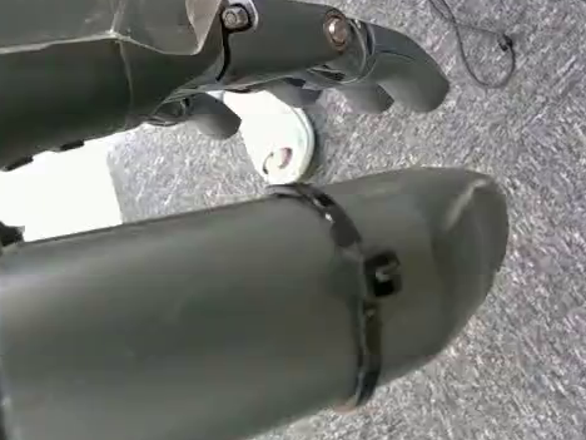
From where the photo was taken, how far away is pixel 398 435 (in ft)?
2.569

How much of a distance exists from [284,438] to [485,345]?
0.454 m

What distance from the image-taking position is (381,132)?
0.861 meters

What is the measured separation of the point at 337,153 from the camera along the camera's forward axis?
937mm

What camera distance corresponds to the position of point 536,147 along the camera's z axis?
654mm

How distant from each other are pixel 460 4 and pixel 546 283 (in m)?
0.398

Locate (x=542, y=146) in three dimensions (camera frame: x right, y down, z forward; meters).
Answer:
(0.298, -0.088, 0.648)

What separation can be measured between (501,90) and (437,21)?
0.159m

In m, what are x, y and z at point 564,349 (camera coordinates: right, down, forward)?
(0.308, 0.147, 0.609)

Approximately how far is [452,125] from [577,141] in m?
0.178

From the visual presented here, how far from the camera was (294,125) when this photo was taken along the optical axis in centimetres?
97.6

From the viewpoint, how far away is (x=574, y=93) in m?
0.622

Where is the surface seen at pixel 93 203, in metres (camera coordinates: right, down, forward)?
(-0.602, -0.049, 1.641)

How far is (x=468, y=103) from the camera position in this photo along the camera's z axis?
2.416ft

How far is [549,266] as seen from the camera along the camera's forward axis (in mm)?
631

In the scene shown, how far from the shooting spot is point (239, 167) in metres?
1.169
